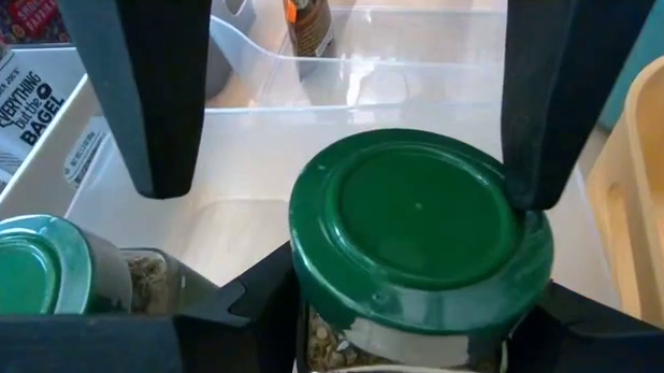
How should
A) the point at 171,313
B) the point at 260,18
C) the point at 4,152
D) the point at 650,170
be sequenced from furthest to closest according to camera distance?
the point at 260,18, the point at 4,152, the point at 650,170, the point at 171,313

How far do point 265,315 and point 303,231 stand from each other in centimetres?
1.8

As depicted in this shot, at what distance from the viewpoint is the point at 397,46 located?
0.260m

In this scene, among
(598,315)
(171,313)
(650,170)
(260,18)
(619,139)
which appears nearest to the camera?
(598,315)

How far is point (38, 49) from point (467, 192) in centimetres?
25.0

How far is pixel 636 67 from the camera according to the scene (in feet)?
0.493

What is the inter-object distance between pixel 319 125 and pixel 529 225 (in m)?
0.170

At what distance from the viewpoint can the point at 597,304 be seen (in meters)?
0.063

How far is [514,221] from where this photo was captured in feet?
0.205

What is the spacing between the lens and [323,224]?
63 mm

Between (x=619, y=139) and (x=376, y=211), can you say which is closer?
(x=376, y=211)

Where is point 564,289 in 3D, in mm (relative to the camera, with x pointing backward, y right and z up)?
(-69, 48, -21)

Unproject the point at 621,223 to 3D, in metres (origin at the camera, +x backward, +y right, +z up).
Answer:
(-0.108, 0.093, -0.012)

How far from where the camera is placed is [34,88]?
0.189 meters

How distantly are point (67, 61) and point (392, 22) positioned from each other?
0.223 m

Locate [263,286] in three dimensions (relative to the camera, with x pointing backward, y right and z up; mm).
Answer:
(-72, -14, -21)

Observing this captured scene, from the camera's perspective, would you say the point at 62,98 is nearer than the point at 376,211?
No

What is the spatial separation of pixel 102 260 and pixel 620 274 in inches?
5.47

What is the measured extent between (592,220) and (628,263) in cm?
1.6

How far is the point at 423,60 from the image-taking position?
247 mm

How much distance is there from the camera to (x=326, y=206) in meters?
0.064

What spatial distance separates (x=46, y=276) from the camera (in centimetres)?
6.9
